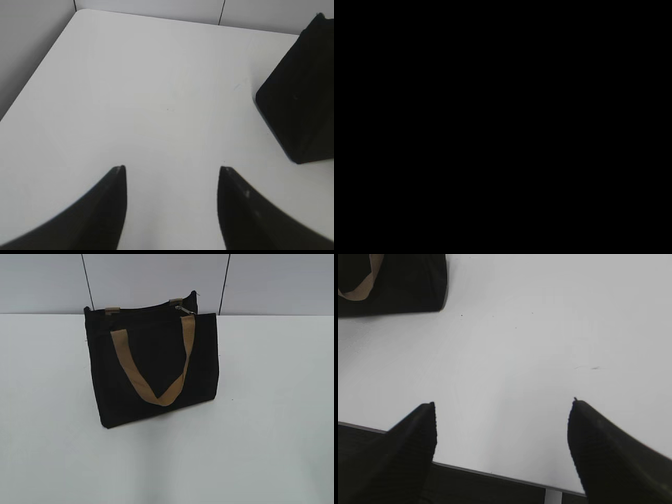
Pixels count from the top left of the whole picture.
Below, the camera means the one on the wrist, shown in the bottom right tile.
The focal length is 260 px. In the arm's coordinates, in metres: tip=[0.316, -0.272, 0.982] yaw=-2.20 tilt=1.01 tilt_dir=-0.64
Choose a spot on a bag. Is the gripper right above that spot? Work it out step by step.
Bag: pixel (401, 280)
Spot straight below the gripper: (498, 492)
Gap right in the image ≈ -0.149 m
Gap up in the image ≈ 0.293 m
Image right, in the arm's axes = (cos(yaw), sin(yaw)) = (cos(-2.20), sin(-2.20)) = (-0.589, -0.808)
Image up, in the arm's axes = (-sin(yaw), cos(yaw)) = (0.808, -0.589)
Move = gap right × image right + gap up × image up = -0.149 × (-0.589, -0.808) + 0.293 × (0.808, -0.589) = (0.325, -0.052) m
Target = tip + move = (0.316, -0.272) + (0.325, -0.052) = (0.641, -0.324) m
Length of the move = √(0.325² + (-0.052)²) = 0.329 m
Lined up (within 0.02 m)? 0.329 ≥ 0.02, so no
